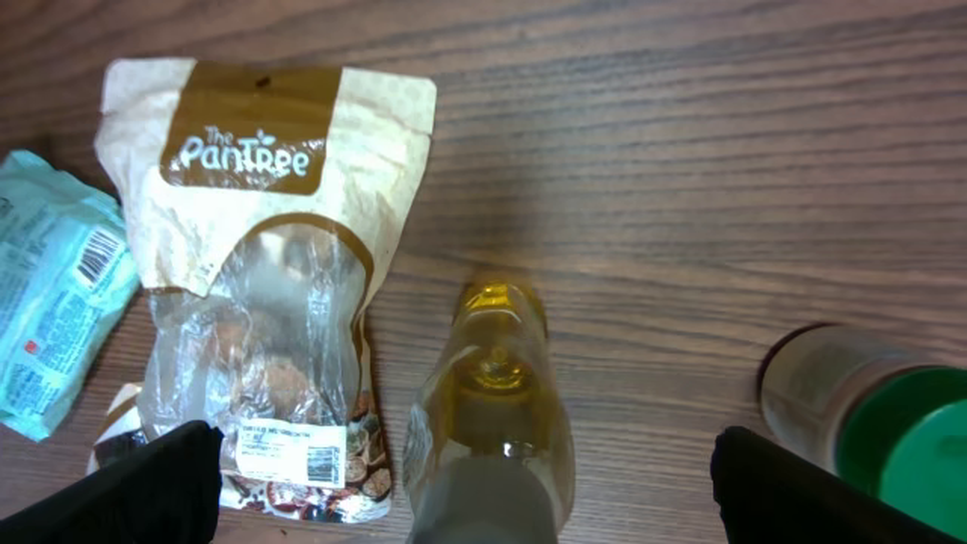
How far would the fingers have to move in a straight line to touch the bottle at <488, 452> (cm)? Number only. 0.6
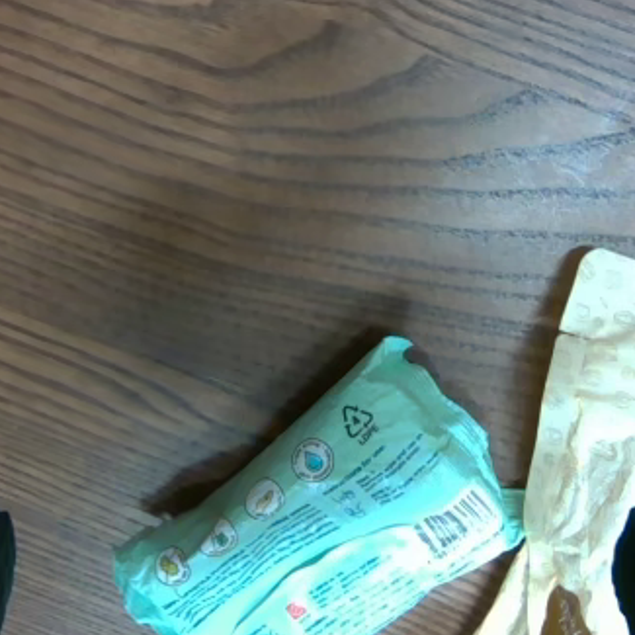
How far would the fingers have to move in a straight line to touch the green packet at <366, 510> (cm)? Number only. 10.3
